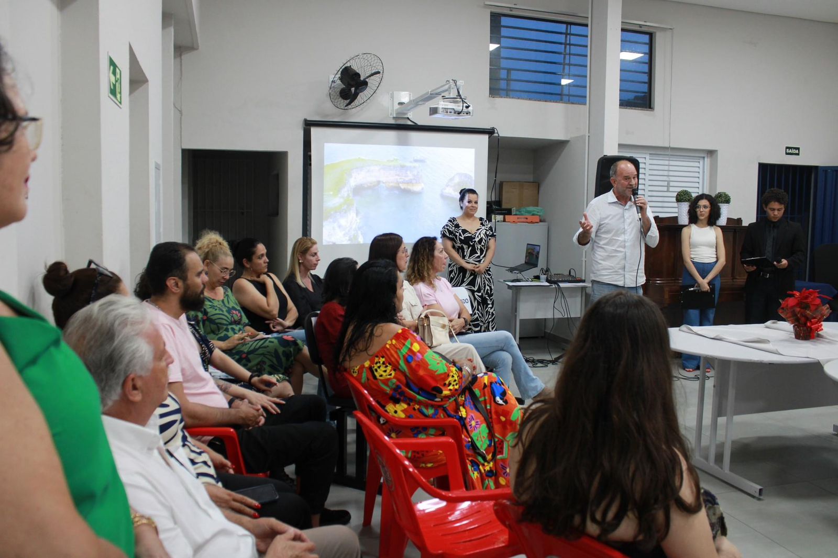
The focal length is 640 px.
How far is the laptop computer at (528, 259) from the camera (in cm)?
622.3
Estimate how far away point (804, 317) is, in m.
3.260
